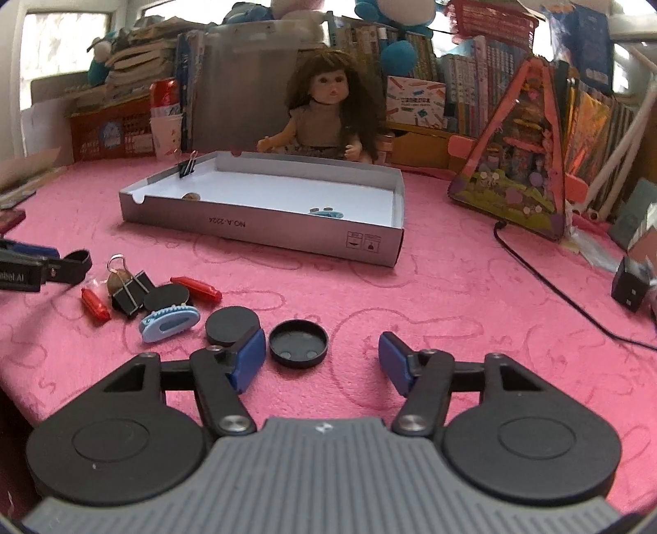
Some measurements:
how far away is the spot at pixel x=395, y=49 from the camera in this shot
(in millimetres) 484 millimetres
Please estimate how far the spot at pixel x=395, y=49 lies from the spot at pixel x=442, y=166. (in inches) 10.1 inches
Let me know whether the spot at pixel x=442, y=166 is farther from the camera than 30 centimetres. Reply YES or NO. YES
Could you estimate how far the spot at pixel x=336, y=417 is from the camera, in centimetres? 13.3 centimetres
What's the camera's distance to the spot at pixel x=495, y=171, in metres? 0.371 metres
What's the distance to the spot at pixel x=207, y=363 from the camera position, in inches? 3.3 inches
